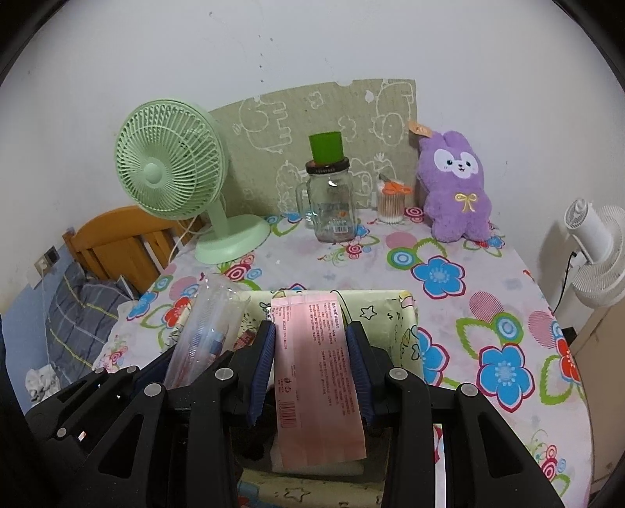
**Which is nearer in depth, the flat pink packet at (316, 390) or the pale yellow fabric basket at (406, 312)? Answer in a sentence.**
The flat pink packet is nearer the lens.

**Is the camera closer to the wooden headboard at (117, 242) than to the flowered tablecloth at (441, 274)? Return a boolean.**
False

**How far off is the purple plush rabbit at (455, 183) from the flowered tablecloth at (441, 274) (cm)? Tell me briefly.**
Around 16.1 cm, point to point.

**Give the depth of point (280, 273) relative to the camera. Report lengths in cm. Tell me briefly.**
Maybe 37.8 cm.

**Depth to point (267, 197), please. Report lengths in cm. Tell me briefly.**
About 54.0 cm from the camera.

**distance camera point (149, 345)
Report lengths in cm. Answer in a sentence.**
I'd say 29.2 cm.

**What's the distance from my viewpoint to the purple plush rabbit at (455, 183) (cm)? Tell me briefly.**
33.2 cm from the camera.

